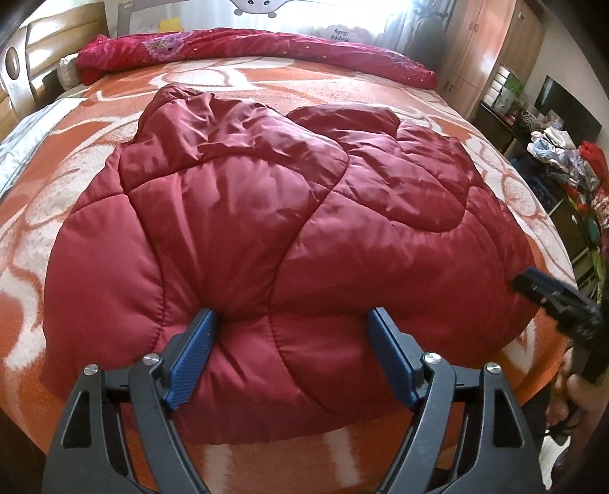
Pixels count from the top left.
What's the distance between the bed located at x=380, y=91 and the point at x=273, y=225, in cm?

80.8 cm

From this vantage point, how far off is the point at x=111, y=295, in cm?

8.8 cm

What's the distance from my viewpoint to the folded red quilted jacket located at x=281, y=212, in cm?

12.5 cm

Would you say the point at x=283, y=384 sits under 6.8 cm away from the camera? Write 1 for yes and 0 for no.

0

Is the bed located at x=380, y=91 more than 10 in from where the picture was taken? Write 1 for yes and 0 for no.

1

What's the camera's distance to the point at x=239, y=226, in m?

0.117 m

